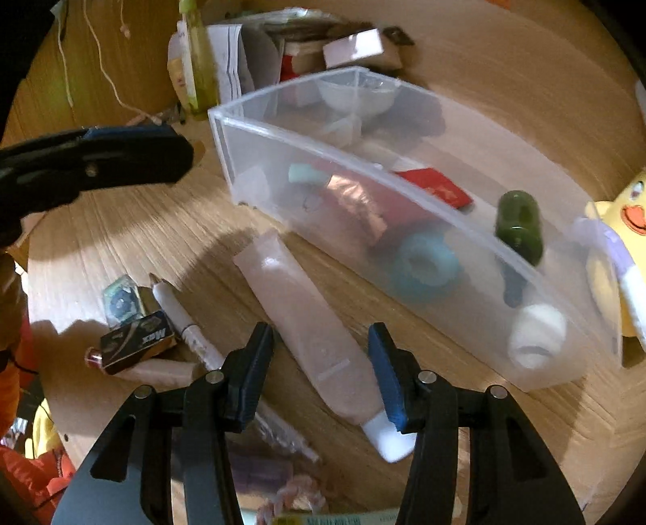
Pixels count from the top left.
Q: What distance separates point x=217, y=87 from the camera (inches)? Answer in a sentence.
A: The z-distance from the camera to point x=217, y=87 is 10.0 inches.
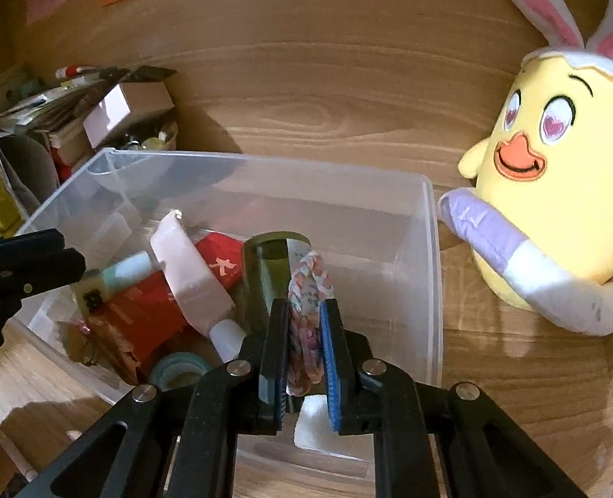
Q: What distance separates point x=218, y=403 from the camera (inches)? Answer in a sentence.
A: The z-distance from the camera to point x=218, y=403 is 2.4 inches.
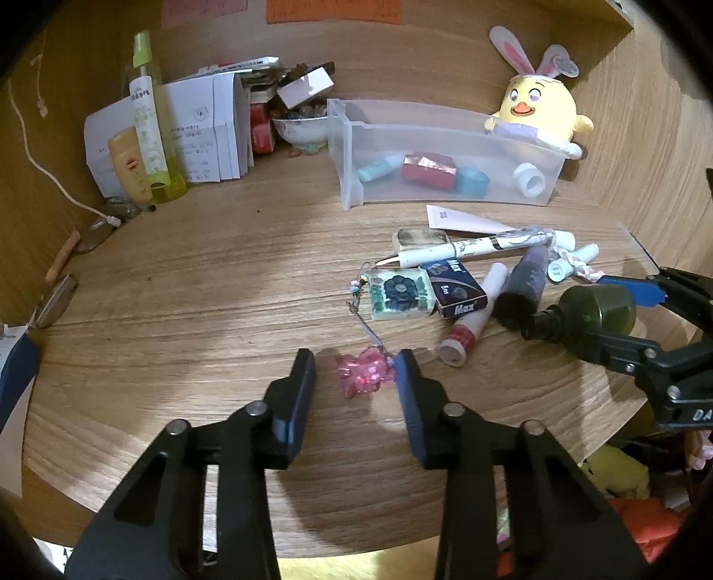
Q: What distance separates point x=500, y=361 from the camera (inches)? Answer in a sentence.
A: The z-distance from the camera to point x=500, y=361 is 5.2 inches.
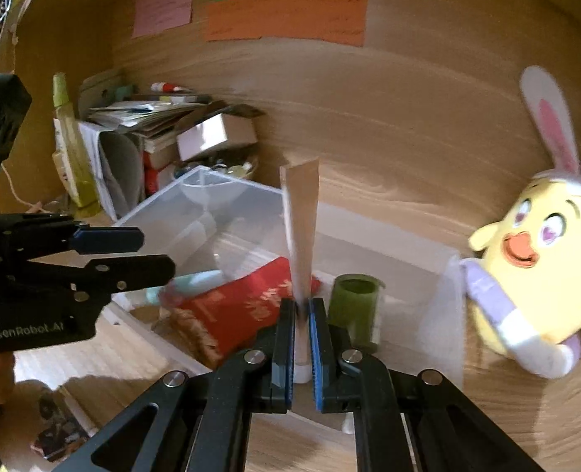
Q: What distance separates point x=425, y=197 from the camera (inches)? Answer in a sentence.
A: The z-distance from the camera to point x=425, y=197 is 10.6 inches.
